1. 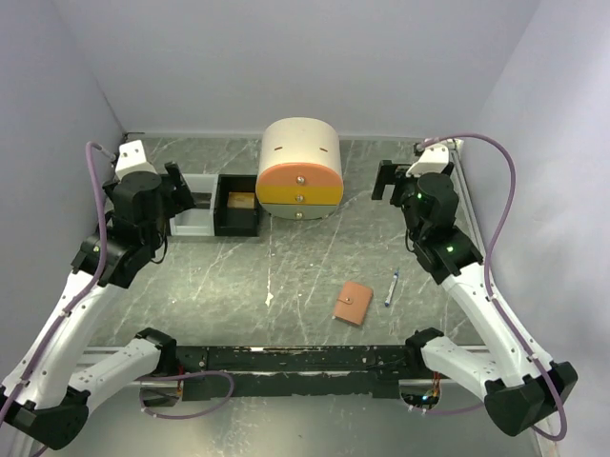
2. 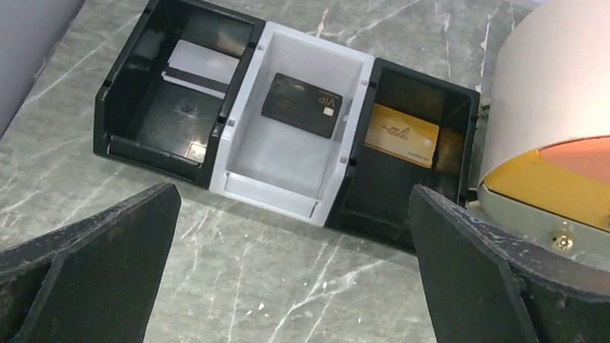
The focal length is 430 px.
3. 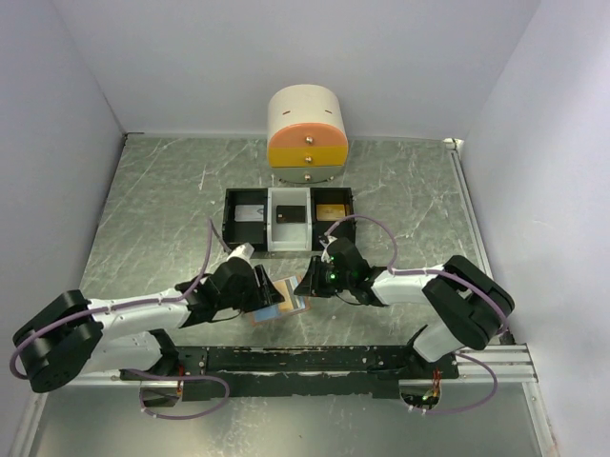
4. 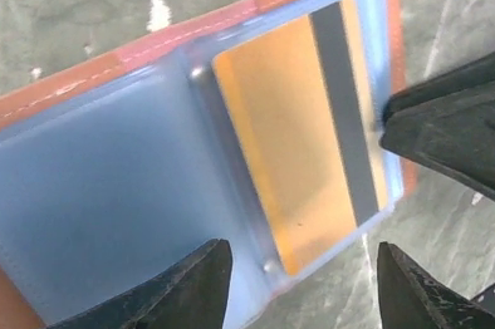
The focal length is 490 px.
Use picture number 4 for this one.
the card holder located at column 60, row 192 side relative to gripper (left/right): left
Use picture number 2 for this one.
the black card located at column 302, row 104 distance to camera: 506 millimeters
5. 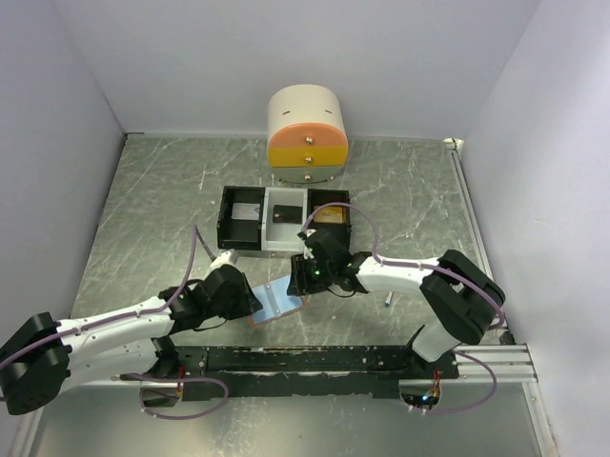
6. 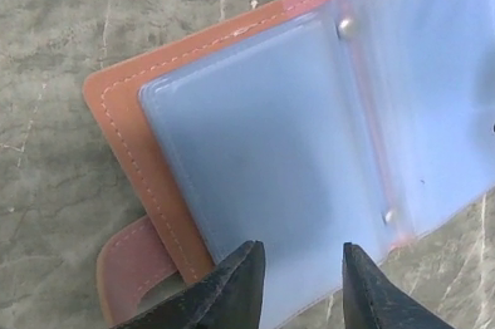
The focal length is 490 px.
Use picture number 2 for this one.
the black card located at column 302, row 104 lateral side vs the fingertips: left
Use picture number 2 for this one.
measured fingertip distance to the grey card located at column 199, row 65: 397 millimeters
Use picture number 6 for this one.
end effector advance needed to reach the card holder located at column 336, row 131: 35 millimeters
